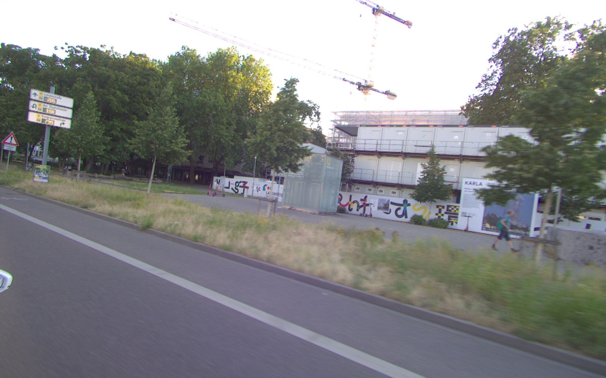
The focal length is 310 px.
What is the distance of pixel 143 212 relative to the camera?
10.5 m

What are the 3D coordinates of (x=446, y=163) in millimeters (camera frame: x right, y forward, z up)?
(12541, 27560, 2906)

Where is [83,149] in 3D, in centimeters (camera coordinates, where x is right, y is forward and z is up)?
(-1566, 2204, 328)

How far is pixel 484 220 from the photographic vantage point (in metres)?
24.3

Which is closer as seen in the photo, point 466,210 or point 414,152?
point 466,210

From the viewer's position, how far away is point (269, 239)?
795 centimetres

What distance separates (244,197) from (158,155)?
1652 cm

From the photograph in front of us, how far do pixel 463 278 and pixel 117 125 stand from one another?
137ft

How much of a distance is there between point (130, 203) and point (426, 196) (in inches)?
787

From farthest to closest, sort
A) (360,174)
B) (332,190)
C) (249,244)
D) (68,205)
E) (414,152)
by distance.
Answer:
(360,174) → (414,152) → (332,190) → (68,205) → (249,244)

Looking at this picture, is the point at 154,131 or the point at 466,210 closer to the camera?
the point at 154,131

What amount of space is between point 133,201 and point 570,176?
50.9 feet

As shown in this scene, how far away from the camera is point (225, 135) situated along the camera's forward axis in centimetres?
4875

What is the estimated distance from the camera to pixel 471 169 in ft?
86.9

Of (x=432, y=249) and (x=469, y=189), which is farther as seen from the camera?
(x=469, y=189)

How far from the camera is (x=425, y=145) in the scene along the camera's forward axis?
28.5 meters

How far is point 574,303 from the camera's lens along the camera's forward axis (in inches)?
181

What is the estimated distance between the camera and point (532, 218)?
22.7m

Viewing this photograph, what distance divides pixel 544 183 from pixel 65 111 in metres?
21.8

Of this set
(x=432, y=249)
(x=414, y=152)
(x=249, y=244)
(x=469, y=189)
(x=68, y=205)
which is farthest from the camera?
(x=414, y=152)

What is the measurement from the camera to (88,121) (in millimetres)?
21993

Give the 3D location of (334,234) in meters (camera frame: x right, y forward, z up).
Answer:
(0.91, 9.52, -1.10)

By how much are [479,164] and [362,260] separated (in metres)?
23.7
